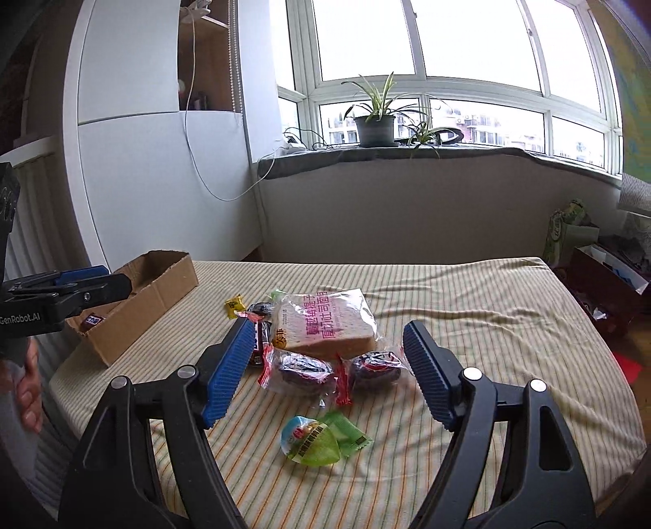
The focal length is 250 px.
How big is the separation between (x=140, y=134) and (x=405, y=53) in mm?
1469

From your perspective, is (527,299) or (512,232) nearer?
(527,299)

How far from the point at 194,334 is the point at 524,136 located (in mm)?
1859

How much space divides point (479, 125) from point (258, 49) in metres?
1.29

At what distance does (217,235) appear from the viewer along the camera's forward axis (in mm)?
720

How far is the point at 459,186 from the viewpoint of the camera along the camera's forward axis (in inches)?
26.76

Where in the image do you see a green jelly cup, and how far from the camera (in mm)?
[313, 441], 147 mm

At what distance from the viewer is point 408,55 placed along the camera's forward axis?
3.555 ft

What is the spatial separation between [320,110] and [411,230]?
108.9cm

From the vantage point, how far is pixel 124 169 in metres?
0.38

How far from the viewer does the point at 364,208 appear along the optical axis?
0.80 meters

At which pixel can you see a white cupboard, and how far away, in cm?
[162, 183], 49.6 cm

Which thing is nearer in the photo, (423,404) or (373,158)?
(423,404)

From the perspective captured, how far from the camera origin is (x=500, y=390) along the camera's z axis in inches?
2.37

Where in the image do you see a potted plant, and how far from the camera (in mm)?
(374, 126), 744 mm

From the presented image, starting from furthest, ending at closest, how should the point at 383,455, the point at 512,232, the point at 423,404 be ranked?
the point at 512,232, the point at 423,404, the point at 383,455

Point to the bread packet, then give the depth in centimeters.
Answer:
(325, 321), 25.8 centimeters

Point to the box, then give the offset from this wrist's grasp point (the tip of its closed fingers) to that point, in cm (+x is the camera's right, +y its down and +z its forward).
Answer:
(150, 301), offset (-27.4, 3.2, 18.5)

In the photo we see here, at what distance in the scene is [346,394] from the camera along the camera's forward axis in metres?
0.19

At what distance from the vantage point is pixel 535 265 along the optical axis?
0.34m

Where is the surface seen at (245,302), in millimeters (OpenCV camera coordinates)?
(-123, 69, 365)

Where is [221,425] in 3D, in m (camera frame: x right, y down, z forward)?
(-0.096, 0.153, 0.175)
